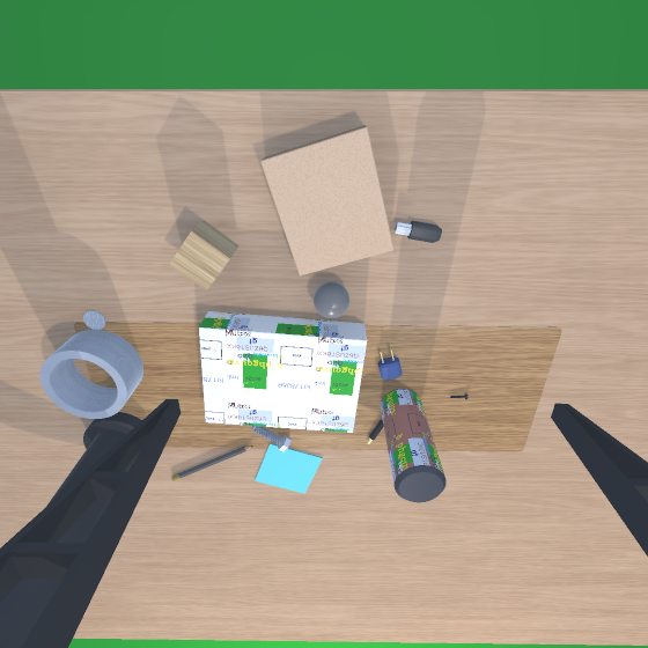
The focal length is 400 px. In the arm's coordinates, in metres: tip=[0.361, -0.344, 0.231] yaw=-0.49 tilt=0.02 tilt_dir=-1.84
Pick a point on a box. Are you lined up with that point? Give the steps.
Box: at (330, 200)
Going straight down, the gripper lands at: (339, 196)
Error right in the picture ≈ -0.008 m
Error up in the picture ≈ -0.003 m
Picture right, in the arm's axes = (cos(yaw), sin(yaw)) = (cos(-0.49), sin(-0.49)) = (0.882, -0.471)
Picture up, in the arm's axes = (-sin(yaw), cos(yaw)) = (0.471, 0.882)
Move = error right × picture right + error up × picture up = -0.008 × (0.882, -0.471) + (-0.003) × (0.471, 0.882) = (-0.008, 0.001) m
Goal = tip + move = (0.361, -0.344) + (-0.008, 0.001) = (0.353, -0.343) m
Distance to move = √((-0.008)² + 0.001²) = 0.008 m
Lined up (within 0.02 m)? 0.008 < 0.02, so yes
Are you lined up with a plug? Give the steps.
Plug: at (419, 230)
Going straight down, the gripper lands at: (339, 196)
Error right in the picture ≈ 0.081 m
Error up in the picture ≈ -0.036 m
Picture right, in the arm's axes = (cos(yaw), sin(yaw)) = (cos(-0.49), sin(-0.49)) = (0.882, -0.471)
Picture up, in the arm's axes = (-sin(yaw), cos(yaw)) = (0.471, 0.882)
Move = error right × picture right + error up × picture up = 0.081 × (0.882, -0.471) + (-0.036) × (0.471, 0.882) = (0.054, -0.070) m
Goal = tip + move = (0.361, -0.344) + (0.054, -0.070) = (0.415, -0.414) m
Distance to move = √(0.054² + (-0.070)²) = 0.088 m
Lined up (within 0.02 m)? 0.088 ≥ 0.02, so no
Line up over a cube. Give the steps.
Cube: at (204, 255)
Going straight down, the gripper lands at: (339, 196)
Error right in the picture ≈ -0.131 m
Error up in the picture ≈ -0.054 m
Picture right, in the arm's axes = (cos(yaw), sin(yaw)) = (cos(-0.49), sin(-0.49)) = (0.882, -0.471)
Picture up, in the arm's axes = (-sin(yaw), cos(yaw)) = (0.471, 0.882)
Move = error right × picture right + error up × picture up = -0.131 × (0.882, -0.471) + (-0.054) × (0.471, 0.882) = (-0.141, 0.014) m
Goal = tip + move = (0.361, -0.344) + (-0.141, 0.014) = (0.220, -0.330) m
Distance to move = √((-0.141)² + 0.014²) = 0.142 m
Lined up already (within 0.02 m)? 0.142 ≥ 0.02, so no
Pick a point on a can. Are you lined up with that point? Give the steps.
Can: at (411, 448)
Going straight down, the gripper lands at: (339, 196)
Error right in the picture ≈ 0.079 m
Error up in the picture ≈ -0.242 m
Picture right, in the arm's axes = (cos(yaw), sin(yaw)) = (cos(-0.49), sin(-0.49)) = (0.882, -0.471)
Picture up, in the arm's axes = (-sin(yaw), cos(yaw)) = (0.471, 0.882)
Move = error right × picture right + error up × picture up = 0.079 × (0.882, -0.471) + (-0.242) × (0.471, 0.882) = (-0.044, -0.251) m
Goal = tip + move = (0.361, -0.344) + (-0.044, -0.251) = (0.317, -0.595) m
Distance to move = √((-0.044)² + (-0.251)²) = 0.255 m
Lined up (within 0.02 m)? 0.255 ≥ 0.02, so no
